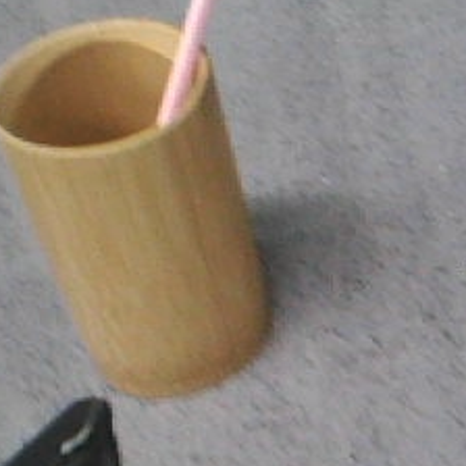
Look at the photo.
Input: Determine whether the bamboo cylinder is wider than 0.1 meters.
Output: nope
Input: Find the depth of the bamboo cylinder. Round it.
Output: 0.35 meters
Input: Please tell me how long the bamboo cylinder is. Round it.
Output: 0.15 meters
